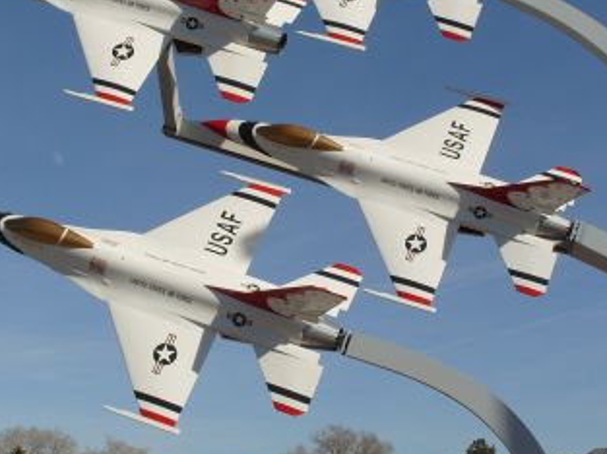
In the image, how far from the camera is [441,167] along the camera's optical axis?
15.5 m

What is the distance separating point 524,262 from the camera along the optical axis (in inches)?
592

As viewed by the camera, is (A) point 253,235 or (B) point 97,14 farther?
(B) point 97,14

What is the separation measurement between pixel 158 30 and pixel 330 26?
2.74 m

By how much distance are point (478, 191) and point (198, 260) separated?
393 centimetres

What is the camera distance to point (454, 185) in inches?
600

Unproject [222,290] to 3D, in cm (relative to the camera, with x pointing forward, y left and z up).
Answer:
(1393, 103, -79)

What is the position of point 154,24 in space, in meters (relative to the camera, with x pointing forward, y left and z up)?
(17.27, 2.36, 3.21)

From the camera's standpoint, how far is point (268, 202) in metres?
14.7

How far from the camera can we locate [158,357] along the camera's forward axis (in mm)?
13709

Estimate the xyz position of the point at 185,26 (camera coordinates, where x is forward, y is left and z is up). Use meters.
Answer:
(17.31, 1.88, 3.19)

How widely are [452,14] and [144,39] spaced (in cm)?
483

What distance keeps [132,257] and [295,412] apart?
114 inches

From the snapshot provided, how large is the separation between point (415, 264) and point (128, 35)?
5.94 metres

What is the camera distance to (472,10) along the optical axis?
17.0m

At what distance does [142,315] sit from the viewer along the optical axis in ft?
46.2

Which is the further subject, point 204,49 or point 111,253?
point 204,49

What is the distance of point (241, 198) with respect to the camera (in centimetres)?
1466

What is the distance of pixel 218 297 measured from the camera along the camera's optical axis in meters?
13.9

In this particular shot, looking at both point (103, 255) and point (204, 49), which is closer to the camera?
point (103, 255)

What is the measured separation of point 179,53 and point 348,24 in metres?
2.74
